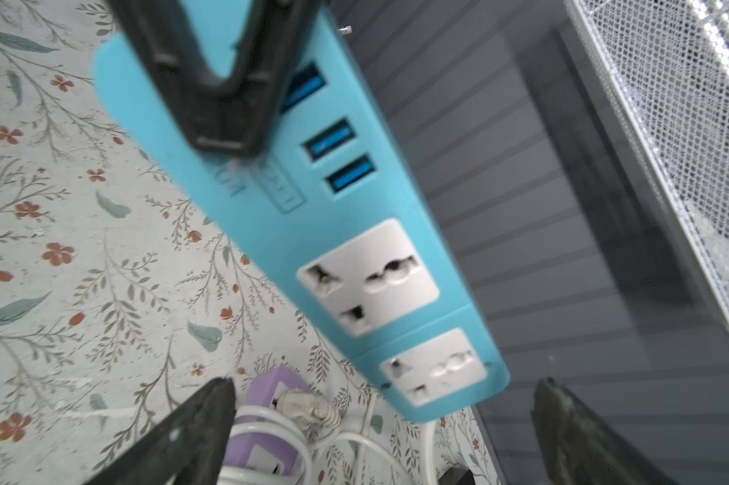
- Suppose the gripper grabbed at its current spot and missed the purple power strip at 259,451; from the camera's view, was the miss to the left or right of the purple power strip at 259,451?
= right
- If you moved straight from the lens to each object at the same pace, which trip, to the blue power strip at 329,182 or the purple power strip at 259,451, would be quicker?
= the blue power strip
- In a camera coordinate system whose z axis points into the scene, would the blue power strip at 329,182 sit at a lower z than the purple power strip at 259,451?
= yes
